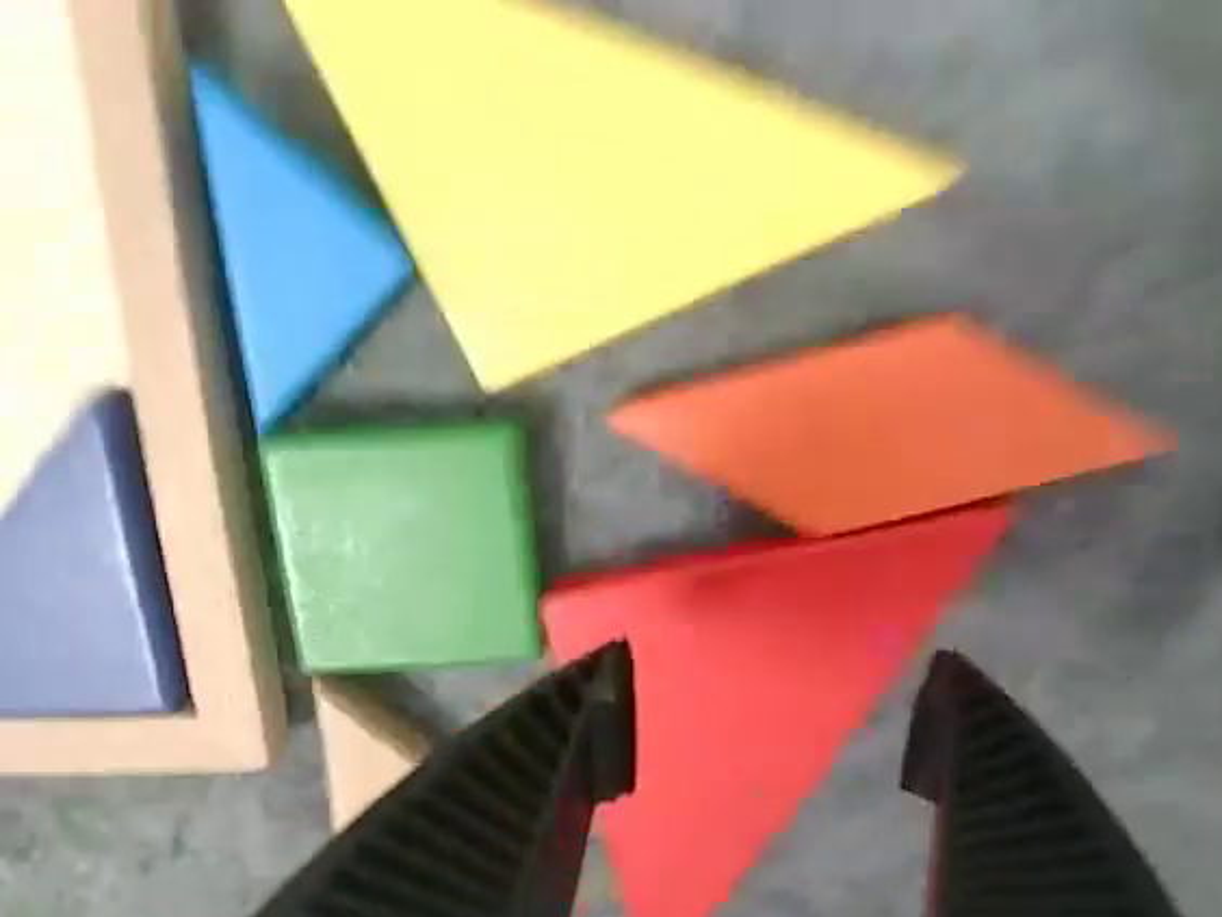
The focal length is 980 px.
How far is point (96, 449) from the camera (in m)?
0.137
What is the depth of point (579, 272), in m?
0.133
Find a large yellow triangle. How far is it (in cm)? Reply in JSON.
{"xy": [588, 174], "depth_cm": 12.9}
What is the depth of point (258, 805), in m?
0.165
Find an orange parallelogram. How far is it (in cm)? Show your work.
Location: (889, 423)
Edges: (865, 335), (908, 517)
Size in pixels = √((908 - 865)² + (517 - 335)²) = 187 px
Actual size ≈ 2.6 cm
Distance = focal length × actual size / size in pixels = 980 × 2.6 / 187 = 13.6 cm
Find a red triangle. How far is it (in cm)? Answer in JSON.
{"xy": [761, 694], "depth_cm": 14.8}
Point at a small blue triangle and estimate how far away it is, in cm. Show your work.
Location: (295, 248)
Edges: (221, 249), (378, 216)
Size in pixels = √((378 - 221)² + (249 - 216)²) = 160 px
Actual size ≈ 2.2 cm
Distance = focal length × actual size / size in pixels = 980 × 2.2 / 160 = 13.5 cm
